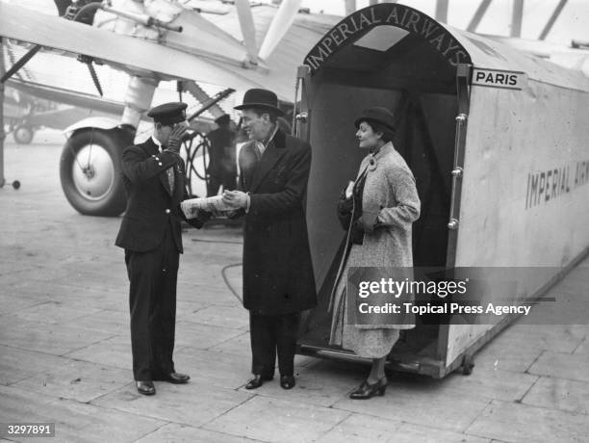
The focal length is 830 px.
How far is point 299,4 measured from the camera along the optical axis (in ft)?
43.5

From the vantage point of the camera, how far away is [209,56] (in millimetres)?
12953

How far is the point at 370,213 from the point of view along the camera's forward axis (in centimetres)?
515

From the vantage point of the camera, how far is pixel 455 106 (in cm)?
718

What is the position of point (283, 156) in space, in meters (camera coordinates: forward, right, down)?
(5.36, -0.07, -0.42)

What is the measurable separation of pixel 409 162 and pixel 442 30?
203 cm

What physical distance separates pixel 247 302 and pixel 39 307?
303 cm

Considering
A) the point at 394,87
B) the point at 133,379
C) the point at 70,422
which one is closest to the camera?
the point at 70,422

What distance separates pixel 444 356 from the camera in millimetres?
5492

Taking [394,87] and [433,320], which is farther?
[394,87]

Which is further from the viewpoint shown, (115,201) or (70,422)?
(115,201)

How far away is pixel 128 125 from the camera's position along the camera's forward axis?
13.1 meters

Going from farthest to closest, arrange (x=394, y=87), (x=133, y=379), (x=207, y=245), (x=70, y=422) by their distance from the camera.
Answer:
(x=207, y=245) > (x=394, y=87) > (x=133, y=379) > (x=70, y=422)

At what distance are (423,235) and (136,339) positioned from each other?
3.04 meters

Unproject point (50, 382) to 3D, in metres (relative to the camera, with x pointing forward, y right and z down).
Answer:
(5.51, -1.62, 1.07)

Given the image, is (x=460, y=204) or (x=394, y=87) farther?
(x=394, y=87)

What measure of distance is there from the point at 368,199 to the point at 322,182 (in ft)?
3.95

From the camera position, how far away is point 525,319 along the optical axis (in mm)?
7723

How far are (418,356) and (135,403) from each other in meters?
1.93

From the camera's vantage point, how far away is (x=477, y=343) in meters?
6.25

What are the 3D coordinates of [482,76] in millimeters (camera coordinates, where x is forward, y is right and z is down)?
(5285, 1200, -924)

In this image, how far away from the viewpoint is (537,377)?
5.94 metres

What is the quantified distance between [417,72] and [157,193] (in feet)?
8.61
